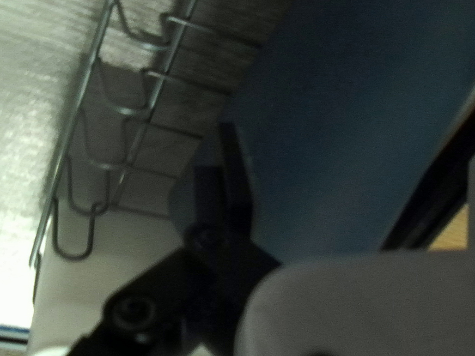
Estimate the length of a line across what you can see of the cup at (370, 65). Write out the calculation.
Physical span ~ 7.5 cm
Edges: (286, 15), (456, 116)
Span in pixels = sqrt((456 - 286)**2 + (116 - 15)**2) = 198 px
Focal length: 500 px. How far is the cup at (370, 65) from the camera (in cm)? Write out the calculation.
Distance from the camera = focal length * physical span / span in pixels = 500 * 7.5 / 198 = 18.9 cm
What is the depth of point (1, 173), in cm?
26.0
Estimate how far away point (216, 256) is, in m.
0.104
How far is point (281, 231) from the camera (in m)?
0.190
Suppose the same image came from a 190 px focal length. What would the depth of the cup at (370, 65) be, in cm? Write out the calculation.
Distance from the camera = focal length * physical span / span in pixels = 190 * 7.5 / 198 = 7.2 cm
